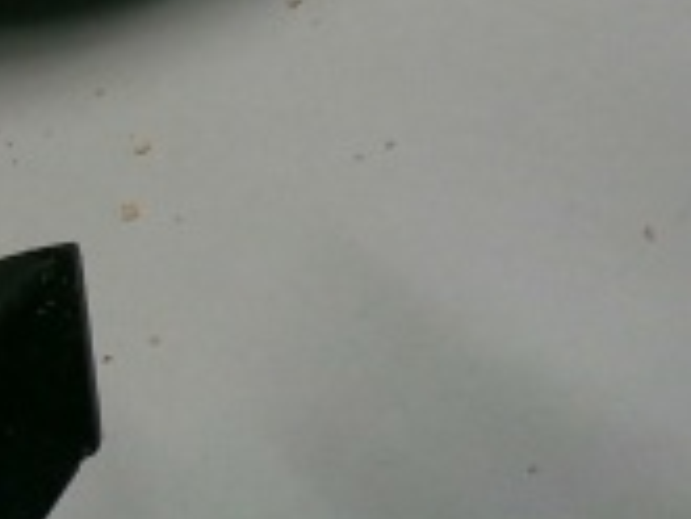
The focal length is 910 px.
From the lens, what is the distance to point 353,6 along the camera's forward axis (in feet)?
0.54

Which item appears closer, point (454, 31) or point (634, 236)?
point (634, 236)

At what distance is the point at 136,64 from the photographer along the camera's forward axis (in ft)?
0.57

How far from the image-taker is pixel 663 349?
11.6 centimetres

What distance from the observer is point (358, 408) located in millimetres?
125

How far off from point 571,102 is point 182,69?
7.3 centimetres

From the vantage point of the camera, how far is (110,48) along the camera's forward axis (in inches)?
7.02

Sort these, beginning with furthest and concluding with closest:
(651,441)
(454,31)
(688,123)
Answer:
(454,31), (688,123), (651,441)

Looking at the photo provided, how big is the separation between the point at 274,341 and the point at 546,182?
46 mm

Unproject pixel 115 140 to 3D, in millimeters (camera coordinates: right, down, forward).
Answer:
(-40, -21, 165)

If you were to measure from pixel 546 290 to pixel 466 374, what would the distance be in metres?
0.02

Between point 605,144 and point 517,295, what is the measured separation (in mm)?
28

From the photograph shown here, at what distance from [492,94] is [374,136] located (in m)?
0.02

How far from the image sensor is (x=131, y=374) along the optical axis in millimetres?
139

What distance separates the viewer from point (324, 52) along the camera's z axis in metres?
0.16

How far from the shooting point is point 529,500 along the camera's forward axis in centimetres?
11.2

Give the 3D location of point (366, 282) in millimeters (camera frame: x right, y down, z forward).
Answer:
(3, 3, 135)

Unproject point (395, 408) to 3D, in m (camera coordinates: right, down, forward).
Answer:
(0.007, 0.020, 0.123)

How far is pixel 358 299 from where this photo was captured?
0.13 m

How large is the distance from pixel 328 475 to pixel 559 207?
5.0 centimetres

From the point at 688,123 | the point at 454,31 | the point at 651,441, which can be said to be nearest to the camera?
the point at 651,441

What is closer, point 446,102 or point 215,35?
point 446,102

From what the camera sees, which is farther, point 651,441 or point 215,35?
point 215,35
